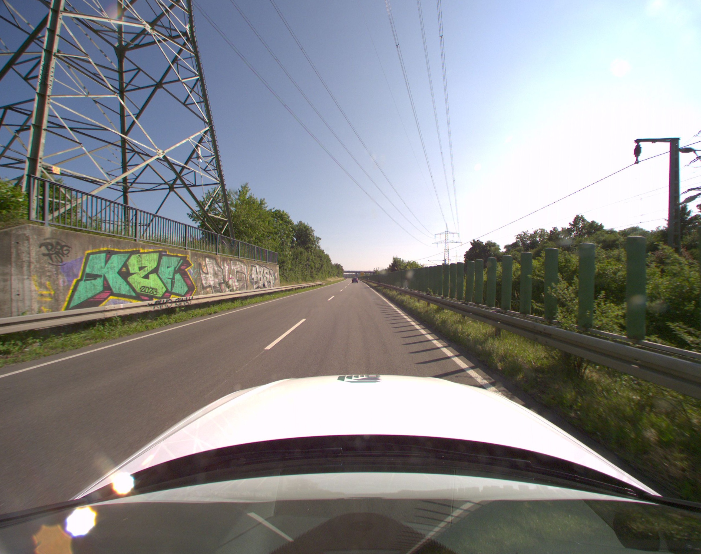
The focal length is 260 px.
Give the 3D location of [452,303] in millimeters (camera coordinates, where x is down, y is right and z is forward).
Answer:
(849, 2958, 7966)

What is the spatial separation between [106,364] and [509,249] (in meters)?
73.7

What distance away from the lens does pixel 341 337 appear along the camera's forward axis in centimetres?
654

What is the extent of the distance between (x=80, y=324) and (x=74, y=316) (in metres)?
0.70

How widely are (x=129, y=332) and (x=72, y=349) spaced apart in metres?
1.63

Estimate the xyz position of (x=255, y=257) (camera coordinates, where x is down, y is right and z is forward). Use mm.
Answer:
(-1278, -7166, 18723)

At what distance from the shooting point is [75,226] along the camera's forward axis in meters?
7.73

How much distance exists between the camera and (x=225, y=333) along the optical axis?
725 cm

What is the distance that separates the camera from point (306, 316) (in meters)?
10.1

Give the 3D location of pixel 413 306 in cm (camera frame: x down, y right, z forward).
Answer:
(145, 271, 1232)

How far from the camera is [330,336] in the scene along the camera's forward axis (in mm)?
6785

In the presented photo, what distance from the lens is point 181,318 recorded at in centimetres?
959

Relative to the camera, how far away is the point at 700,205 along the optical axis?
34.6 metres

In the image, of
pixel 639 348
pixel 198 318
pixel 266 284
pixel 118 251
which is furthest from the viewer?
pixel 266 284

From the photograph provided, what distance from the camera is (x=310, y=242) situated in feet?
183

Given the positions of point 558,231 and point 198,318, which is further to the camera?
point 558,231

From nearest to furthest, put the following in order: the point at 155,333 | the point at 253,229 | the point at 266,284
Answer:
the point at 155,333 → the point at 266,284 → the point at 253,229

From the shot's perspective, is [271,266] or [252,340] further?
[271,266]

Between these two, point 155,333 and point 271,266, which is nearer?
point 155,333

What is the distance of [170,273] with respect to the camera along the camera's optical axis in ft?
32.9

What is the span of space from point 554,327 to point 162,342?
8188 mm

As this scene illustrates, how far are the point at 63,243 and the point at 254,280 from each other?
11.7 m

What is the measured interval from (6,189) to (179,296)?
17.1 ft
